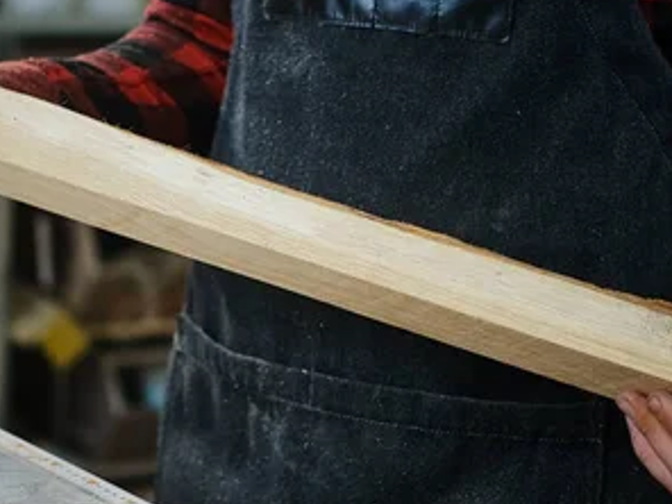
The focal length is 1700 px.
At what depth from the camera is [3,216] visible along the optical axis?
3434mm

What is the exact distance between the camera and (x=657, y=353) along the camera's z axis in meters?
1.03

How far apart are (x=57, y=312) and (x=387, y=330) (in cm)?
259

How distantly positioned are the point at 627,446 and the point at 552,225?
0.57ft

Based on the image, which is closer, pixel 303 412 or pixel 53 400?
pixel 303 412

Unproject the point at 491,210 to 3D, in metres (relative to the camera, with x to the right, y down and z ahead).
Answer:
(0.11, -0.03, 1.24)

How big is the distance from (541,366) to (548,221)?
198mm

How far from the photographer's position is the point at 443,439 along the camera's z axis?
49.4 inches

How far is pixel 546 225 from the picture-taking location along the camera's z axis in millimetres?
1242

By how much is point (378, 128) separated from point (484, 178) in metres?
0.09

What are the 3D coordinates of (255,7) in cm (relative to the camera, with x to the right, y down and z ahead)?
(-6, -19, 134)

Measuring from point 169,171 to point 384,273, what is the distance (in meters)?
0.16

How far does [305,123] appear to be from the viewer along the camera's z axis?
130 centimetres

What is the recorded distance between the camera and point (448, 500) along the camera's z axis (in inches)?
49.6

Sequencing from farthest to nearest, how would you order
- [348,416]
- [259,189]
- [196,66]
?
[196,66], [348,416], [259,189]

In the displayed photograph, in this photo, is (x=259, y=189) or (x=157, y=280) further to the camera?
(x=157, y=280)

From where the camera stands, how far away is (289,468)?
4.30ft

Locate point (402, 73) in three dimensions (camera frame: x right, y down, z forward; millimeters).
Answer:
(50, -132, 1261)

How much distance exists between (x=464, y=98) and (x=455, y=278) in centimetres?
24

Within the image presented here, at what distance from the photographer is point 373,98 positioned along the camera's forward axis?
1.27m

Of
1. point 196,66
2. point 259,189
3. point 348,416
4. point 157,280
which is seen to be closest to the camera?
point 259,189

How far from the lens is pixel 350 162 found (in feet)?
4.20

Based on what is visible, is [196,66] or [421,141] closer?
[421,141]
